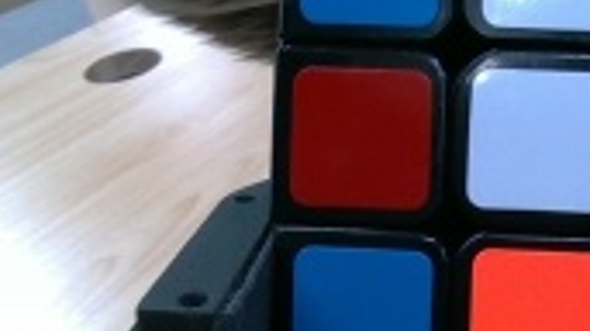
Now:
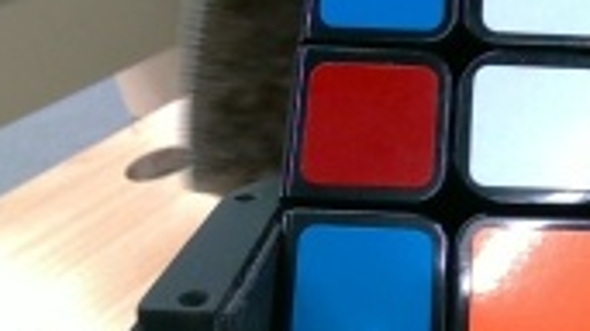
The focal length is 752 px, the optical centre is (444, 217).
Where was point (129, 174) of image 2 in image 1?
[88, 75]
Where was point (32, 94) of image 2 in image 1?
out of view
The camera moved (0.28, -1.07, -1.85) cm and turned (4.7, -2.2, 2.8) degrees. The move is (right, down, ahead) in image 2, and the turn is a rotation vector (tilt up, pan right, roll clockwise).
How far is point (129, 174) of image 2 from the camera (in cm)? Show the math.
Match in image 1: (88, 75)
Lens distortion: small
Without the rotation = (88, 75) rotated by (-4.7, 2.2, -2.8) degrees = (122, 156)
Parallax in y = 156 - 174 = -18 px
Pixels from centre = 156 - 217 = -61 px
Depth = (focal length * move down - pixels from centre * move ahead) / parallax = (752 * (-1.07) - (-61) * (-1.85)) / (-18) = (-804.64 - 112.85) / (-18) = -917.49 / (-18) = 51.0 cm
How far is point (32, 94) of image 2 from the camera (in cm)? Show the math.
Match in image 1: out of view, so can't triangulate
Estimated depth: about 159.1 cm
